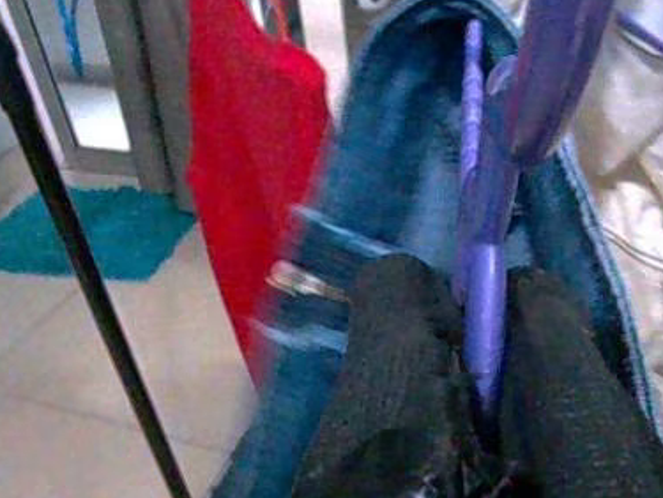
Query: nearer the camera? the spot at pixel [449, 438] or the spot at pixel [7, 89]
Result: The spot at pixel [449, 438] is in front.
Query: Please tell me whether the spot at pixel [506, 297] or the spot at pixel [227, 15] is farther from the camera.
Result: My answer is the spot at pixel [227, 15].
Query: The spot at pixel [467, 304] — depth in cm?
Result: Depth: 8.0 cm.
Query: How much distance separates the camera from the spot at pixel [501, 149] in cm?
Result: That's 6.7 cm.
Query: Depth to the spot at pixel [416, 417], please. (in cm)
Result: I'd estimate 6.4 cm.
